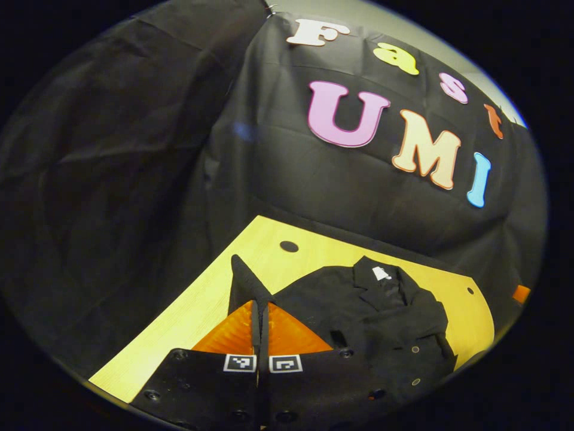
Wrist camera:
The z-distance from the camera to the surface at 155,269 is 19.6 inches.
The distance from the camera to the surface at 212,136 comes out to 26.2 inches.
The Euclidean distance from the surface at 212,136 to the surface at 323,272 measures 26.9 inches.
